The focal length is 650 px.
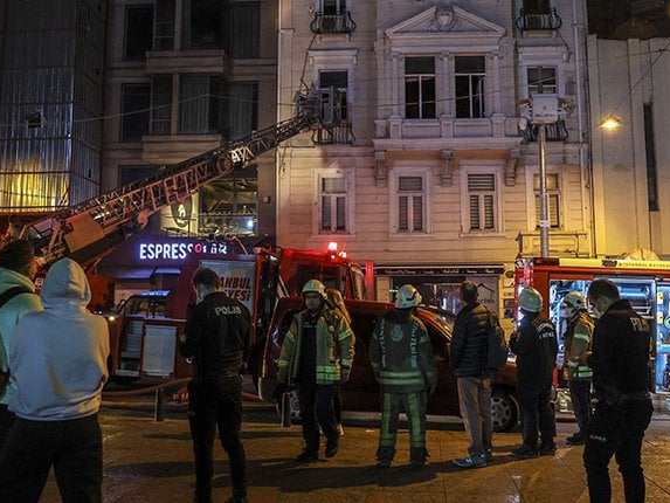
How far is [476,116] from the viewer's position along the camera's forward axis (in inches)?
733

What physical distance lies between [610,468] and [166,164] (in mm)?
16793

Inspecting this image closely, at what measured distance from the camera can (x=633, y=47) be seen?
18.9 metres

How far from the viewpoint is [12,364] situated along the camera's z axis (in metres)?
3.27

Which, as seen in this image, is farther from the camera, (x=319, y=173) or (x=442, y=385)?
(x=319, y=173)

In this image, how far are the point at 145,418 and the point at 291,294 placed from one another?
347cm

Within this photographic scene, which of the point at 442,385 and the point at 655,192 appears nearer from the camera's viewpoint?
the point at 442,385

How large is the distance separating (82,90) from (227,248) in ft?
31.1

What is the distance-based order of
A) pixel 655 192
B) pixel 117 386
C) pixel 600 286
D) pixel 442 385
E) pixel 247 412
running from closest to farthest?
1. pixel 600 286
2. pixel 442 385
3. pixel 247 412
4. pixel 117 386
5. pixel 655 192

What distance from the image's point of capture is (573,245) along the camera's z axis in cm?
1822

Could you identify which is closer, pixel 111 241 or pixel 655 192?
pixel 111 241

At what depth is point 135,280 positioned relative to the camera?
1989cm

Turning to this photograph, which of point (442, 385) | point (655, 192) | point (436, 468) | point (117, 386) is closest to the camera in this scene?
point (436, 468)

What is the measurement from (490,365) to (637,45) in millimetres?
16206

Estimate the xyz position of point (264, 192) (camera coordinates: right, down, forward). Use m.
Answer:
(-2.15, -1.82, 20.13)

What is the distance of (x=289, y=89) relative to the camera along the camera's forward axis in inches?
769

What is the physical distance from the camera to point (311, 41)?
19604mm

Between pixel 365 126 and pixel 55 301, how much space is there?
54.3ft

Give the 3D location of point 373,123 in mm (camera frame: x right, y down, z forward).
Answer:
(1140, -3768, 19111)

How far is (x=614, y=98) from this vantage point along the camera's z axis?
61.8 ft

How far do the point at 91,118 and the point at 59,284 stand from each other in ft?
62.4

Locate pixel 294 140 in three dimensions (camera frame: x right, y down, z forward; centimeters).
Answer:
(-120, -327, 1930)

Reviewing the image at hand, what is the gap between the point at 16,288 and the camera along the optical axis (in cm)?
398
